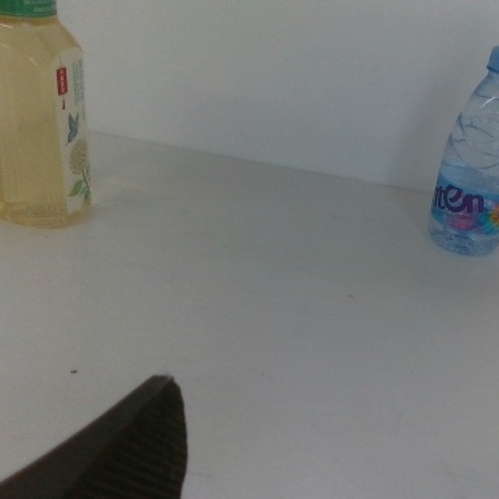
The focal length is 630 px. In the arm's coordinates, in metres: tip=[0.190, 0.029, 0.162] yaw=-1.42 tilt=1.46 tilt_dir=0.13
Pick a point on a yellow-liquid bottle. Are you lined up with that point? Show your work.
Yellow-liquid bottle: at (27, 68)
Where the gripper would land if lowered vertically: below the picture
Offset right in the picture ≈ -0.214 m
Offset up in the picture ≈ 0.335 m
Picture right, in the arm's axes = (cos(yaw), sin(yaw)) = (cos(-1.42), sin(-1.42)) = (0.150, -0.989)
Picture up, in the arm's axes = (-sin(yaw), cos(yaw)) = (0.989, 0.150)
Move = offset right * picture right + offset up * picture up = -0.214 * (0.150, -0.989) + 0.335 * (0.989, 0.150) = (0.299, 0.262) m
Target = tip + move = (0.190, 0.029) + (0.299, 0.262) = (0.489, 0.291) m
Length of the move = sqrt(0.299^2 + 0.262^2) = 0.398 m
Lined up (within 0.02 m)? 0.398 >= 0.02, so no
